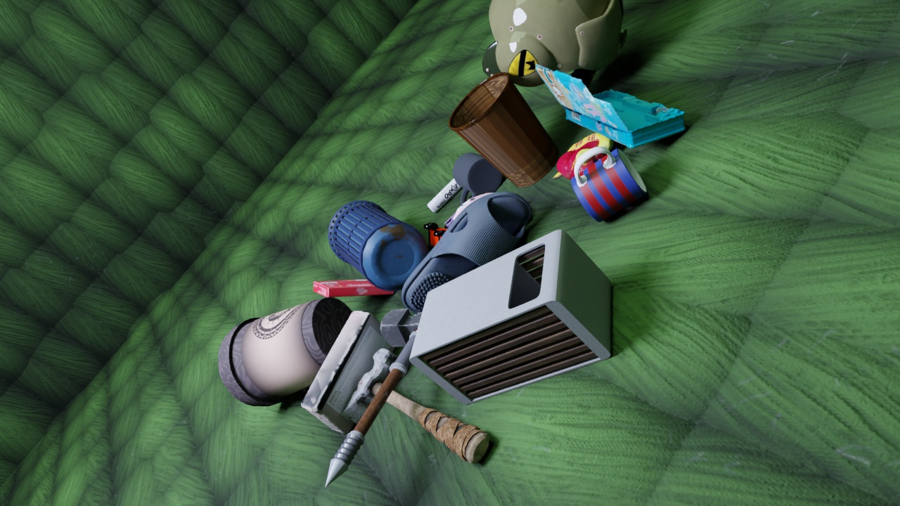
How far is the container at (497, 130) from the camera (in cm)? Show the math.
Edges: (469, 92), (549, 172)
Real span ≈ 19.8 cm
Apparent span = √((549 − 469)² + (172 − 92)²) = 113 px
Focal length ≈ 650 px
Depth = focal length × real span ÷ apparent span = 650 × 19.8 ÷ 113 = 113.9 cm
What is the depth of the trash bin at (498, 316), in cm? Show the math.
Edges: (415, 367), (607, 277)
Real span ≈ 26.8 cm
Apparent span = √((607 − 415)² + (367 − 277)²) = 212 px
Depth = focal length × real span ÷ apparent span = 650 × 26.8 ÷ 212 = 82.2 cm
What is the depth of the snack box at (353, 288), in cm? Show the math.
Edges: (317, 293), (393, 291)
Real span ≈ 14.6 cm
Apparent span = √((393 − 317)² + (293 − 291)²) = 76 px
Depth = focal length × real span ÷ apparent span = 650 × 14.6 ÷ 76 = 124.9 cm
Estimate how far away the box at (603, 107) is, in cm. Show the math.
Edges: (538, 74), (684, 121)
Real span ≈ 23.7 cm
Apparent span = √((684 − 538)² + (121 − 74)²) = 153 px
Depth = focal length × real span ÷ apparent span = 650 × 23.7 ÷ 153 = 100.7 cm
